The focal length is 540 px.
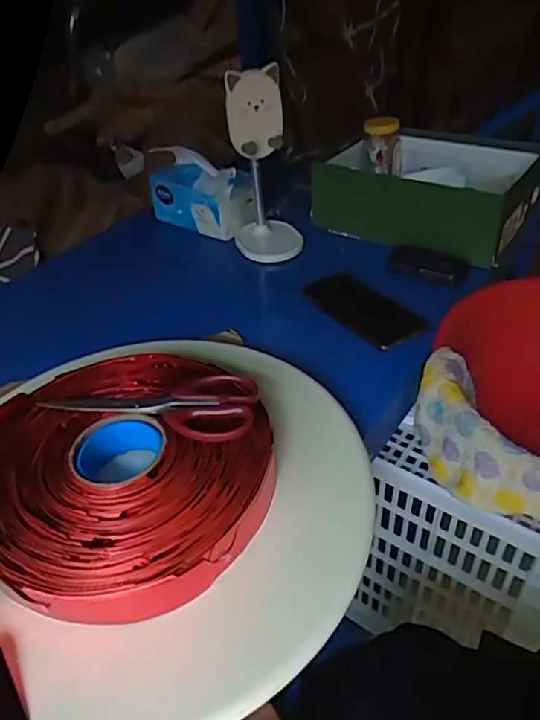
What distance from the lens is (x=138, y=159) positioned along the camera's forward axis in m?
1.353

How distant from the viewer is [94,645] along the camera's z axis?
0.378 m

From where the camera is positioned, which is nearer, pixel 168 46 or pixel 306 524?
pixel 306 524

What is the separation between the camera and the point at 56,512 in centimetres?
42.1

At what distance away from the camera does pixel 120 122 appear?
4.661 feet

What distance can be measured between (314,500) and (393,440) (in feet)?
0.846

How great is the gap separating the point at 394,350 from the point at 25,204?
3.311ft

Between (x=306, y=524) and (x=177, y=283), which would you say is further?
(x=177, y=283)

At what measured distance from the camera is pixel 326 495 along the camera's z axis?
47.2cm

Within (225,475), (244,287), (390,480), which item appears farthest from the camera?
(244,287)

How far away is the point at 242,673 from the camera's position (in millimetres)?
365

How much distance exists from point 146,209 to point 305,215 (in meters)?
0.355

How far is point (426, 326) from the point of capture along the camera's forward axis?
67.6cm

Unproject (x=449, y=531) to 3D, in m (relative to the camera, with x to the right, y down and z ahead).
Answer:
(0.215, 0.206, 0.653)

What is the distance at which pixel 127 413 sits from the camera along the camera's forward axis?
0.490 meters

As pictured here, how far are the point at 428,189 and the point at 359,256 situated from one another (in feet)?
0.443

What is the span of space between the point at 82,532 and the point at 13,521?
2.27 inches

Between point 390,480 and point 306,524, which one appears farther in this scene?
point 390,480

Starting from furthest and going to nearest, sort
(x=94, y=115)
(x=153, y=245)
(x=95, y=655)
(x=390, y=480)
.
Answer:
1. (x=94, y=115)
2. (x=153, y=245)
3. (x=390, y=480)
4. (x=95, y=655)

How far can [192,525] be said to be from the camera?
40.0 cm

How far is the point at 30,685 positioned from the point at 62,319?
28.34 inches

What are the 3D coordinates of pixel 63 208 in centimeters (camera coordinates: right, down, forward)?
(-45.3, -33.2, 119.5)

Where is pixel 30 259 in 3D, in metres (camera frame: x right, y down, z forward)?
(-0.531, -0.222, 1.208)
